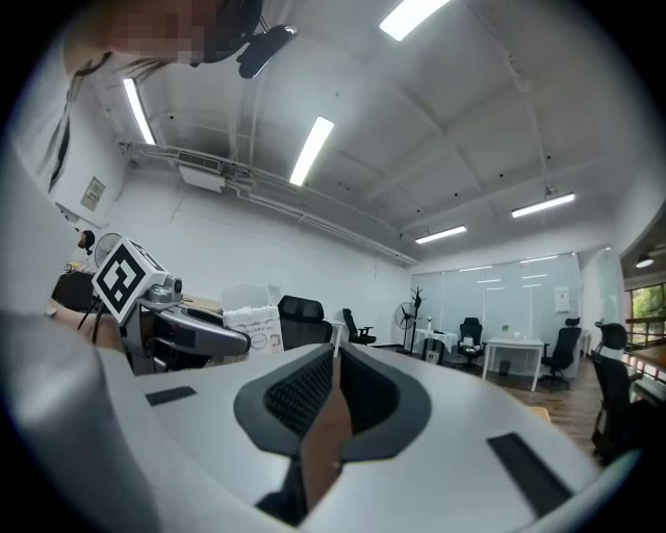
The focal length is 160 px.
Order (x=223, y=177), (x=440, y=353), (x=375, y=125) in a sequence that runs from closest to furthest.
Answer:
1. (x=375, y=125)
2. (x=223, y=177)
3. (x=440, y=353)

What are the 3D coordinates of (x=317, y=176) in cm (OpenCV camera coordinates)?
(-41.6, -195.1, 308.5)

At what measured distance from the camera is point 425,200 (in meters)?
3.229

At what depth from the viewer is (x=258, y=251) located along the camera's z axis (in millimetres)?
2920

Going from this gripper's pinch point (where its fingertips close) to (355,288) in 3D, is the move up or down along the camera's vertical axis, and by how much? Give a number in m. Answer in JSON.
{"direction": "down", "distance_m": 0.482}

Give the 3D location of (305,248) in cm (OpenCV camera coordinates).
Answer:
(-69.8, -41.6, 338.1)

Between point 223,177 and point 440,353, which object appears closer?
point 223,177

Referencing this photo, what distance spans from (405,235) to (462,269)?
1.707 meters

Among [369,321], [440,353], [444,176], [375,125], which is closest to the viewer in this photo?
[375,125]

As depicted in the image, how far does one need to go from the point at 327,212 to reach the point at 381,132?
6.861 ft

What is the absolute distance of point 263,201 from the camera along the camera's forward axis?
2.627 meters

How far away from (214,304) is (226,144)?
285.0 cm

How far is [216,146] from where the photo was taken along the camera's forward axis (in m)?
2.078

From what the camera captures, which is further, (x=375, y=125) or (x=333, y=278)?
(x=333, y=278)

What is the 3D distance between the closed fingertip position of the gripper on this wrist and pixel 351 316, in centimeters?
358.2

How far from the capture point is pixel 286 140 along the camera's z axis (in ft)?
7.120

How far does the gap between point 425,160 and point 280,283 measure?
3.437 metres

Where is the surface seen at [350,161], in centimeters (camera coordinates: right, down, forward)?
(24.1, -198.3, 262.6)

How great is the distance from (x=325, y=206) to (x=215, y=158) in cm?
245.8

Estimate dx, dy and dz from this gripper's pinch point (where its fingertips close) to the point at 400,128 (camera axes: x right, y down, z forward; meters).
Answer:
(0.952, -2.143, 1.707)

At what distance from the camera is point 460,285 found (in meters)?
3.242

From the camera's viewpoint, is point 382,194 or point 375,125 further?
point 382,194

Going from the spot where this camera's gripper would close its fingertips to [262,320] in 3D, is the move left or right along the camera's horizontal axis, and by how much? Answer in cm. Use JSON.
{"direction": "left", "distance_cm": 8.1}

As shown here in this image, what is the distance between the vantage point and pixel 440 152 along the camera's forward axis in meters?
1.844

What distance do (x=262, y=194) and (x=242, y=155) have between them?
2.855ft

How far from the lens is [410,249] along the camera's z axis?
4762mm

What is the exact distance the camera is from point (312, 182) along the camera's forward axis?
3.276 meters
